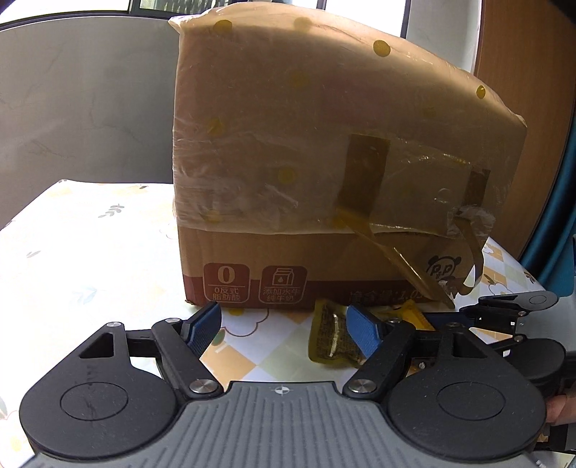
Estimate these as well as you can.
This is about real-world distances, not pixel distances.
| distance point (432, 98) to point (392, 328) | 13 cm |
| distance point (254, 408) to point (417, 227) | 19 cm |
| distance point (407, 50) to point (291, 354) | 23 cm |
| point (407, 50) distance from lens | 11 cm |
| measured depth of point (254, 408) | 5 cm |
